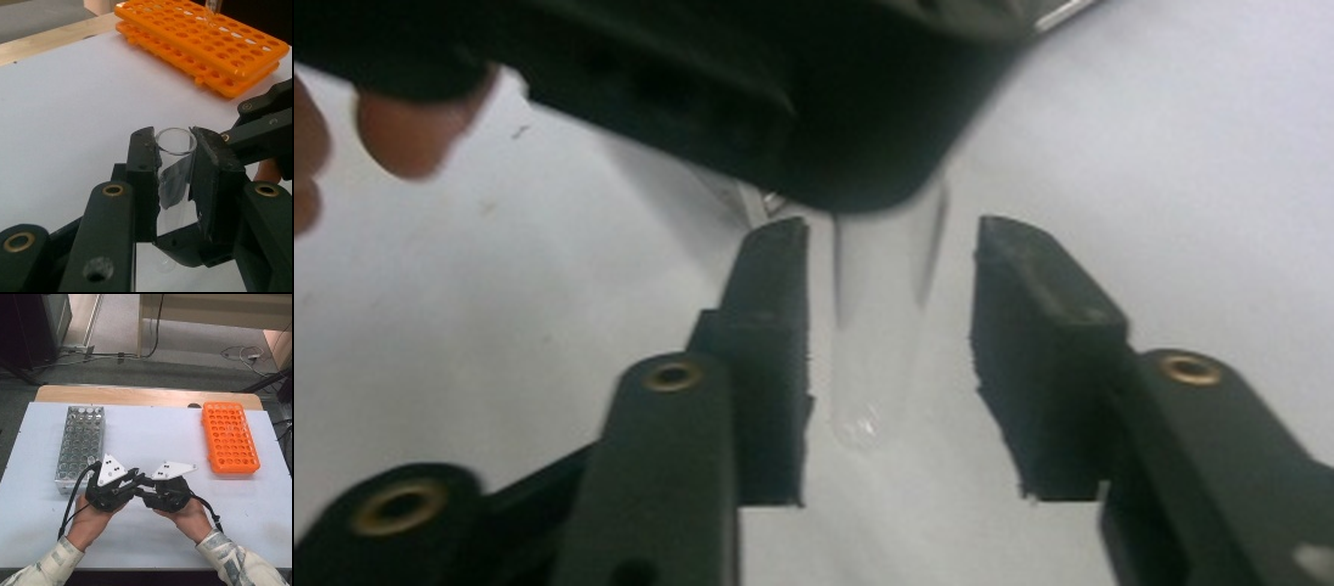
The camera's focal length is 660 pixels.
- how far is the tube at pixel (x=880, y=325) from the point at (x=925, y=247) in real life
- roughly 0.033 metres
- Give the depth of the tube at pixel (x=880, y=325) relative to the camera.
- roughly 0.202 metres
- Tell me how far it is between the point at (x=960, y=585) and the point at (x=1046, y=88).
- roughly 0.185 metres
- How far does the point at (x=1046, y=223) lie from the point of view of this shot?
- roughly 0.216 metres
- Estimate, in the real 3D scene, the distance from the point at (x=367, y=443) to the point at (x=1046, y=223).
- roughly 0.221 metres
- In this picture, how far from the camera is the point at (x=900, y=301)?
- roughly 0.205 metres
- Report the depth value at the point at (x=960, y=585).
- roughly 0.159 metres
